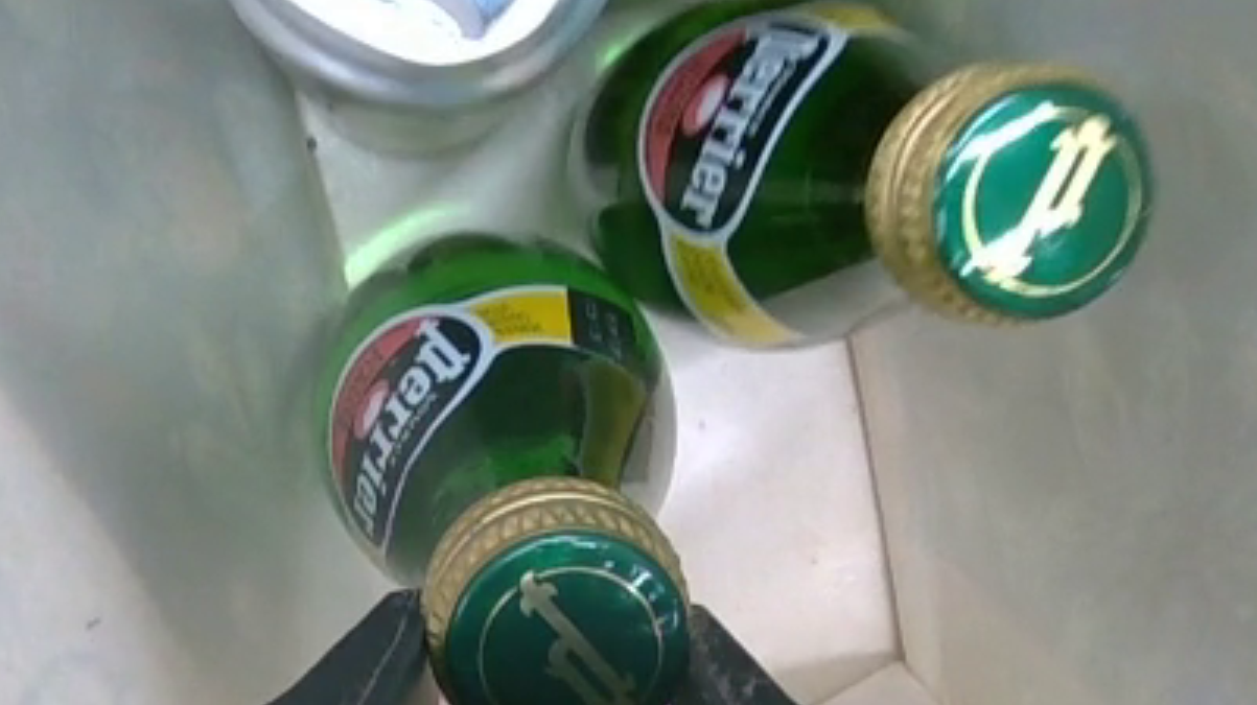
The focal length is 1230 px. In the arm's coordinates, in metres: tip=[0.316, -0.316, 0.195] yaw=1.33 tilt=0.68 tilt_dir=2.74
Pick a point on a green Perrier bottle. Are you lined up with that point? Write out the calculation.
Green Perrier bottle: at (788, 183)
Spot straight below the gripper: (547, 626)
Error right in the image: about 0.036 m
Error up in the image: about 0.053 m
Image right, in the arm's axes = (cos(yaw), sin(yaw)) = (cos(1.33), sin(1.33)) = (0.238, 0.971)
Image up, in the arm's axes = (-sin(yaw), cos(yaw)) = (-0.971, 0.238)
Move = error right * image right + error up * image up = 0.036 * (0.238, 0.971) + 0.053 * (-0.971, 0.238) = (-0.043, 0.048) m
New position = tip + move = (0.316, -0.316) + (-0.043, 0.048) = (0.273, -0.268) m
Length of the move = sqrt((-0.043)^2 + 0.048^2) = 0.064 m
Lined up (within 0.02 m)? 0.064 >= 0.02, so no
